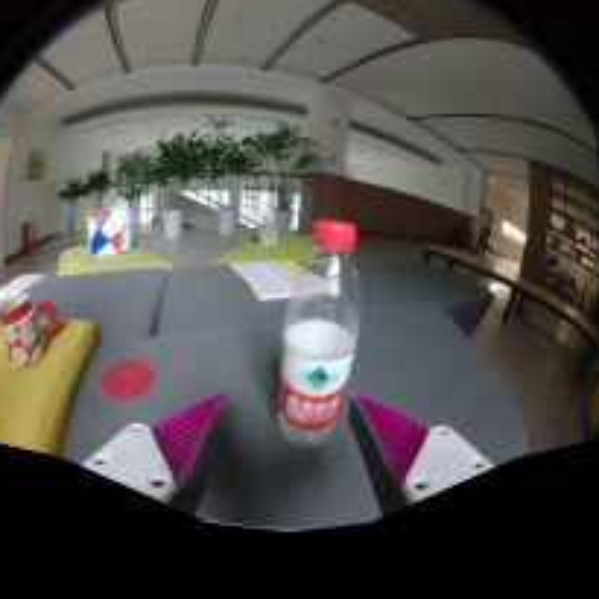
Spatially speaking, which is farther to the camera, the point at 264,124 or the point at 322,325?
the point at 264,124

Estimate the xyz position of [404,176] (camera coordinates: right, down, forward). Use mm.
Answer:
(3996, -4601, 8237)

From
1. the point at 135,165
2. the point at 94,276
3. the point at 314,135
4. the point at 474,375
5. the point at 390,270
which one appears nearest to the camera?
the point at 474,375

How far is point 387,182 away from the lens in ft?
28.591

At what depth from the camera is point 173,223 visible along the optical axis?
3.370 meters

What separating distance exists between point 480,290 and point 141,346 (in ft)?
4.306

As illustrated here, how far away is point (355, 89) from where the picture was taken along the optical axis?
347.9 cm

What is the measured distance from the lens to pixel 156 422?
245mm

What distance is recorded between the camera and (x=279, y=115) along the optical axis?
513.1cm

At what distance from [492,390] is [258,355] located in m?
0.435

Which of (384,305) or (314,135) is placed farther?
(314,135)

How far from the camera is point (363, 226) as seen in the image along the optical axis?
5304 millimetres

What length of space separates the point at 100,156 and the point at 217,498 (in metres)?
9.364

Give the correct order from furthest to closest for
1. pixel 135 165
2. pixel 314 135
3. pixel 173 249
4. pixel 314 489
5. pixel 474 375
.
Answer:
pixel 135 165, pixel 314 135, pixel 173 249, pixel 474 375, pixel 314 489

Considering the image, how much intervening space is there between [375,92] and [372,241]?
123.87 inches

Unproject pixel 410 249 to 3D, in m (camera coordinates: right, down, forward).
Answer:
(2.213, -0.985, 4.689)

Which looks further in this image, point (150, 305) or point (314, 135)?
point (314, 135)

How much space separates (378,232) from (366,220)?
0.479 meters

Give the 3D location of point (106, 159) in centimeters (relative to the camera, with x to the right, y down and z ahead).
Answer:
(-642.5, -476.3, 562.8)

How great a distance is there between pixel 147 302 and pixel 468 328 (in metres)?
1.256

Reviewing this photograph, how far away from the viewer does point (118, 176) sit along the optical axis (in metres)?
4.387

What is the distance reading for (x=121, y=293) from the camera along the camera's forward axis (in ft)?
1.894

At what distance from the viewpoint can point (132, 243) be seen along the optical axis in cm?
116.5
